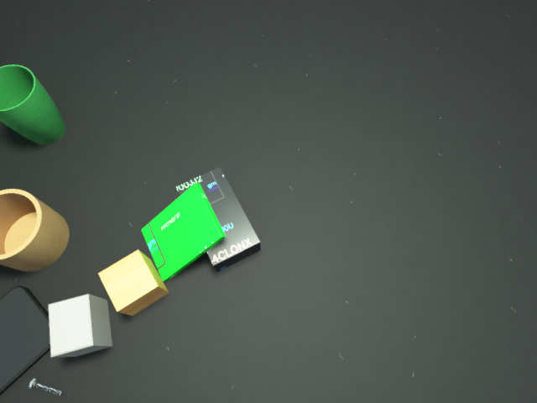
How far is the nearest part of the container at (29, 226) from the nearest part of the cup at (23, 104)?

0.078 metres

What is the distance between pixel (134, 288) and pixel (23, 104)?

0.225 metres

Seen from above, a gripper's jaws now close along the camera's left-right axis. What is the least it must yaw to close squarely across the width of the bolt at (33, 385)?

73°

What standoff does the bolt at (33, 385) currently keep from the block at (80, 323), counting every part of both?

0.030 metres

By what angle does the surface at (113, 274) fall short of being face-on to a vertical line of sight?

0°

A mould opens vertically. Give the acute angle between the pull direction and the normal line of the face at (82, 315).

0°

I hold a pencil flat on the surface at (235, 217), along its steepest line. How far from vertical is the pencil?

90°

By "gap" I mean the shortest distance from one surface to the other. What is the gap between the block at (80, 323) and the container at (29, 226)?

0.056 metres

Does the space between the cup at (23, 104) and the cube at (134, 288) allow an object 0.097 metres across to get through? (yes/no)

Yes

